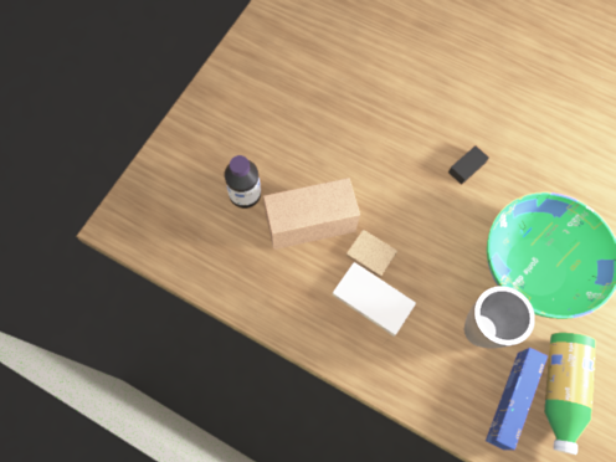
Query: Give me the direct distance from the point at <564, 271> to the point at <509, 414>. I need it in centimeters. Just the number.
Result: 26.3
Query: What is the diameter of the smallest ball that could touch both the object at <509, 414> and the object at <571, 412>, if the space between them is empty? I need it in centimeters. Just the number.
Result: 1.1
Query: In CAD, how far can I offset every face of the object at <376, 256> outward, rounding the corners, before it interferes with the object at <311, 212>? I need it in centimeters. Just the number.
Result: 0.9
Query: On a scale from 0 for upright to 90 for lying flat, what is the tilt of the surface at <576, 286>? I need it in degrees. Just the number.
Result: 51
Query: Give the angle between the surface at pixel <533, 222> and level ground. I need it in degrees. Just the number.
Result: 42
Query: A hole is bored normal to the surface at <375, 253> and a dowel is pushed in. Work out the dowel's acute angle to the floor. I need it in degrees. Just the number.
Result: 90
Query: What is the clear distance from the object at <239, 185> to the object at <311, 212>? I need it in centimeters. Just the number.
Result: 2.4
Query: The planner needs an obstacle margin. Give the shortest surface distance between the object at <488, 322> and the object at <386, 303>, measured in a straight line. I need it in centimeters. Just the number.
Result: 7.8
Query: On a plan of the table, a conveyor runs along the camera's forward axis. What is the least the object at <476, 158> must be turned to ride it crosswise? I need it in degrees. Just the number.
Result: 43
